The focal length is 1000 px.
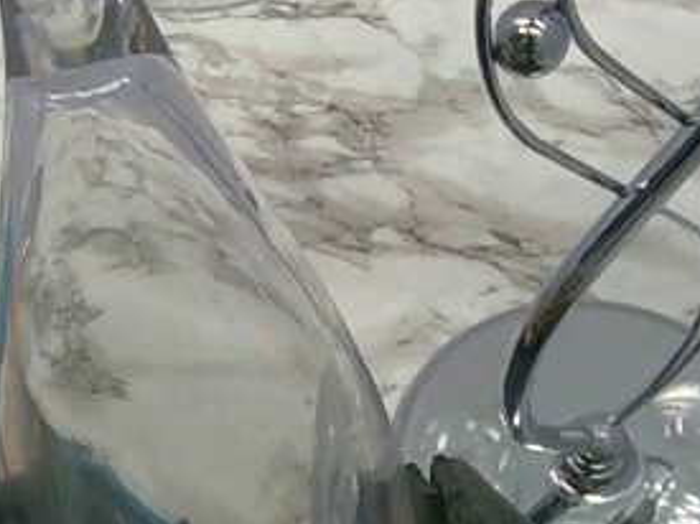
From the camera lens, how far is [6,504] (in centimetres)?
12.0

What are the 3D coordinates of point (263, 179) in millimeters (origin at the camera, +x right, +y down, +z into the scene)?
(-42, -39, 476)

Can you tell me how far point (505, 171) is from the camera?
1.532ft

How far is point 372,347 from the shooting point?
41.5 centimetres

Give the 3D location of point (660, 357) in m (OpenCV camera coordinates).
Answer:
(0.116, 0.036, 0.379)

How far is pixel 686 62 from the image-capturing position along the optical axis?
19.62 inches

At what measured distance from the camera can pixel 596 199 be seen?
0.452 meters

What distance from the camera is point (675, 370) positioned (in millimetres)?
331

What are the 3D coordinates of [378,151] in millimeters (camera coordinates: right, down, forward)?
(12, -52, 480)

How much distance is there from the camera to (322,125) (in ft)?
1.620

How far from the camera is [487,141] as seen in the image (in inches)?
18.85

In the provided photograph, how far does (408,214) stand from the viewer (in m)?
0.456

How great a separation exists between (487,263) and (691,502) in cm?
13.4
